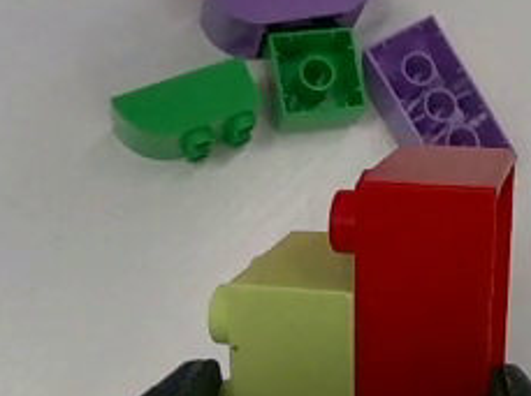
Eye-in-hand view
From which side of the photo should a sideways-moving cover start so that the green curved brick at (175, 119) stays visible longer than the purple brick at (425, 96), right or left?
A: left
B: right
B: right
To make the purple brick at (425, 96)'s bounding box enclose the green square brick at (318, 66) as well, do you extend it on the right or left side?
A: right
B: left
B: left
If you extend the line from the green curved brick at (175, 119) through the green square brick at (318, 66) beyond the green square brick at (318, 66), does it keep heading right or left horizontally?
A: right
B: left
A: right
